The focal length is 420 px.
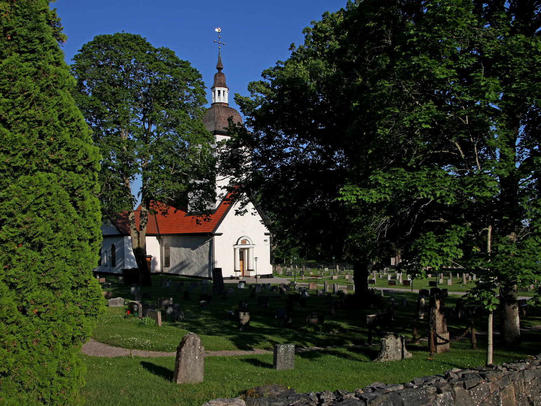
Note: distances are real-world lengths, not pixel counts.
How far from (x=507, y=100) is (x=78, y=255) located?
897 cm

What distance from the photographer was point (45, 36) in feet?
18.3

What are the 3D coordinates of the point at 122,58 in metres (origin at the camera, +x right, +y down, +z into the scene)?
(-9.23, -9.01, 25.71)

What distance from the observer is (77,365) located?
219 inches

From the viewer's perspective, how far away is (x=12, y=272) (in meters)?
5.05

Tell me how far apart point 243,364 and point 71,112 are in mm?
7212

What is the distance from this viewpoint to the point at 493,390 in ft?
21.4

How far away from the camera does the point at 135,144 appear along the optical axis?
24.9 m

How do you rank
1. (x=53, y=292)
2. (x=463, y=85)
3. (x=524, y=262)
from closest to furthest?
(x=53, y=292) → (x=524, y=262) → (x=463, y=85)

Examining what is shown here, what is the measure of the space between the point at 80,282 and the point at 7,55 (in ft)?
10.2

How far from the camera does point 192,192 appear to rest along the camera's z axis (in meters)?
28.0

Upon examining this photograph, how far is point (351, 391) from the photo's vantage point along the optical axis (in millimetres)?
7629

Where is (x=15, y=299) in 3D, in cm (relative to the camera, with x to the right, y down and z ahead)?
(-318, 120, 511)

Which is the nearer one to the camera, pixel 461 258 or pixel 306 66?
pixel 461 258

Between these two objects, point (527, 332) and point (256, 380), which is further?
point (527, 332)

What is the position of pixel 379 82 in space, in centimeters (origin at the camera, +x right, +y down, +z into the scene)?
(264, -292, 1019)

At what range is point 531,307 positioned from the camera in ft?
71.1

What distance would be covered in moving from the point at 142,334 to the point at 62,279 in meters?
8.54

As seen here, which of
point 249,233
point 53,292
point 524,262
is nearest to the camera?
point 53,292

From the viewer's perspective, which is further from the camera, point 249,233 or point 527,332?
point 249,233

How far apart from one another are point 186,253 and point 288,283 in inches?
395

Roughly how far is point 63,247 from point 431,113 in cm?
761

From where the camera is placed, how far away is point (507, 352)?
36.6 ft
